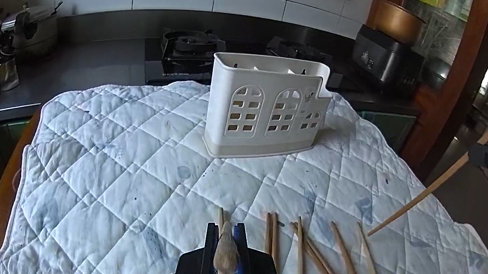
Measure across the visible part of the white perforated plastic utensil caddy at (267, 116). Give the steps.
Actual span ≈ 15.5 cm
Edge pixels: (264, 155), (273, 56)
Span in pixels = √((273 − 264)² + (155 − 56)²) = 99 px
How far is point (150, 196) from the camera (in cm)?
30.9
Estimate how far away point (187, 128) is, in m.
0.426
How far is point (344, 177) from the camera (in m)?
0.403
